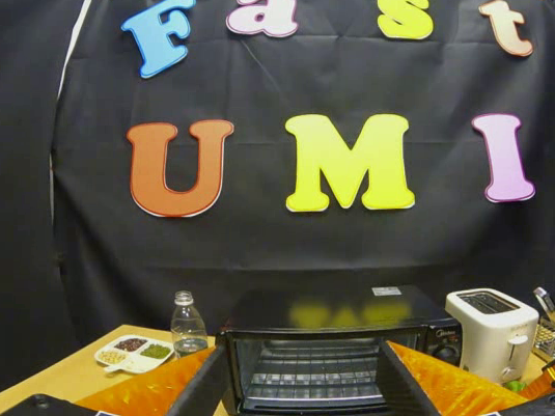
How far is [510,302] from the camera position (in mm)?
443

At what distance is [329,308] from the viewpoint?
1.515ft

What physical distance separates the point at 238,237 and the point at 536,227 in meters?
0.846

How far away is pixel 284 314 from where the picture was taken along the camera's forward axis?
44.7 centimetres

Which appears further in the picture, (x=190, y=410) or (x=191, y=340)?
(x=191, y=340)

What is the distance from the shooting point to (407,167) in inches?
31.78

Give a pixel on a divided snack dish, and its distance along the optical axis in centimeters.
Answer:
[134, 353], 60.1 centimeters

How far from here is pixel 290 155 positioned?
847 millimetres

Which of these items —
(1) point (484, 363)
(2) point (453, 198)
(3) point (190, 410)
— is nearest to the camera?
(3) point (190, 410)

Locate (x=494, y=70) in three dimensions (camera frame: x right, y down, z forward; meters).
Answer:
(0.639, -0.477, 0.757)

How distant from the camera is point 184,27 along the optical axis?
86.5 centimetres

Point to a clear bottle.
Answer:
[188,325]

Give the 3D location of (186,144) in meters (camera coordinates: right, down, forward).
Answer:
(-0.252, -0.195, 0.870)

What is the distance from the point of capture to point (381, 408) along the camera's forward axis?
0.379 meters

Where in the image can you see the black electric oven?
[323,347]

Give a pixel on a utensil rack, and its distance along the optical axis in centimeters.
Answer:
(549, 337), 43.8 centimeters

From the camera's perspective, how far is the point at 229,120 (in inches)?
34.02

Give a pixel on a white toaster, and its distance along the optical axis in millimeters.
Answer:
[494, 330], 382 millimeters

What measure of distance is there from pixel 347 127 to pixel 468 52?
1.592 ft

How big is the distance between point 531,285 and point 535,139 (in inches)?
19.22

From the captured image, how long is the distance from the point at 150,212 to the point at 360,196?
1.841ft
